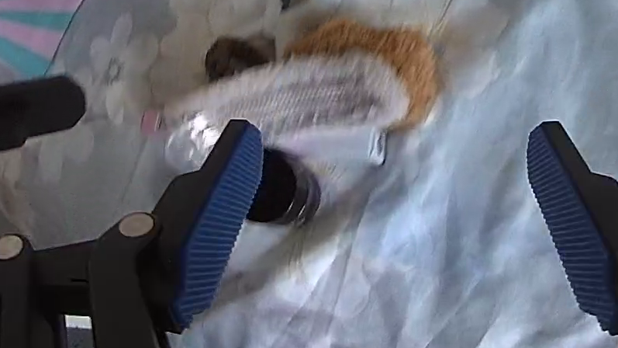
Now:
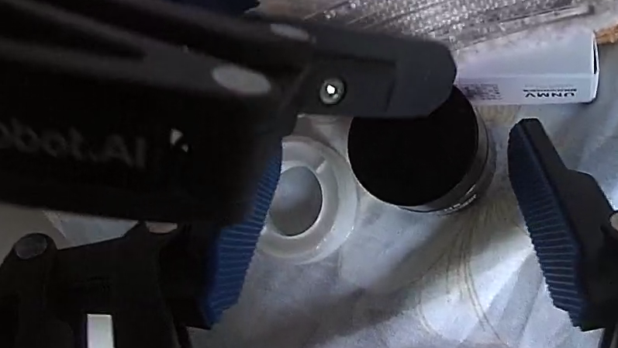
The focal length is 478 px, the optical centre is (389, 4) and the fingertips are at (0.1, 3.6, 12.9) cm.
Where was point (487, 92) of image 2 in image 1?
[312, 155]
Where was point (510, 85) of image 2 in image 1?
[325, 152]
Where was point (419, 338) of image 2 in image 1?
[274, 303]
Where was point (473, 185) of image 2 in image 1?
[300, 211]
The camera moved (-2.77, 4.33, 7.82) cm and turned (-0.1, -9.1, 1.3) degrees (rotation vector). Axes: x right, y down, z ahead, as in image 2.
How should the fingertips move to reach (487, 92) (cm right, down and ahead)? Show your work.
In image 1: (312, 155)
Lens distortion: too large to triangulate
Depth ≈ 12.8 cm
Right of the camera = (x - centre x) × depth / focal length = (487 - 389) × 12.8 / 478 = 2.6 cm
Down from the camera = (y - centre y) × depth / focal length = (92 - 4) × 12.8 / 478 = 2.4 cm
Offset = (right, down, depth) - fingertips = (2.6, 2.4, 12.8) - (0.1, 3.6, 12.9) = (2.5, -1.2, -0.1) cm
Between the fingers? maybe
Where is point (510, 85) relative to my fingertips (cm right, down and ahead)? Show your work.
In image 1: (325, 152)
Lens distortion: too large to triangulate
Depth ≈ 12.3 cm
Right of the camera = (x - centre x) × depth / focal length = (510 - 389) × 12.3 / 478 = 3.1 cm
Down from the camera = (y - centre y) × depth / focal length = (85 - 4) × 12.3 / 478 = 2.1 cm
Offset = (right, down, depth) - fingertips = (3.1, 2.1, 12.3) - (0.1, 3.6, 12.9) = (3.0, -1.5, -0.6) cm
Between the fingers? maybe
